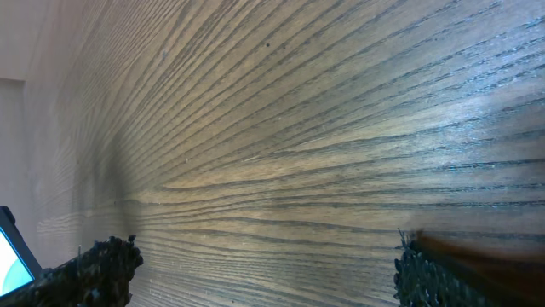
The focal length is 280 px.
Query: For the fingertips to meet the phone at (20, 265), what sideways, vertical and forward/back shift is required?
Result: left 190 mm, down 93 mm, forward 80 mm
